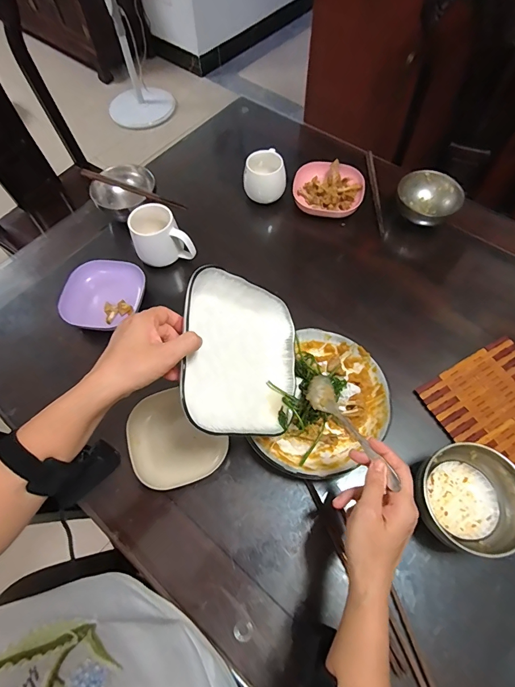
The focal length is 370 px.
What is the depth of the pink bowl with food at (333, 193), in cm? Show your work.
Edge pixels: (292, 189), (365, 189)
Actual size ~ 15.7 cm
Apparent size = 365 - 292 = 73 px
Depth = focal length * actual size / apparent size = 370 * 15.7 / 73 = 79.6 cm
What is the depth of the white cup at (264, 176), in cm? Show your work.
Edge pixels: (264, 149), (264, 204)
Actual size ~ 11.6 cm
Apparent size = 204 - 149 = 55 px
Depth = focal length * actual size / apparent size = 370 * 11.6 / 55 = 78.0 cm
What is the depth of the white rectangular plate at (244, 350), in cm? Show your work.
Edge pixels: (220, 267), (220, 435)
Actual size ~ 21.8 cm
Apparent size = 435 - 267 = 168 px
Depth = focal length * actual size / apparent size = 370 * 21.8 / 168 = 48.0 cm
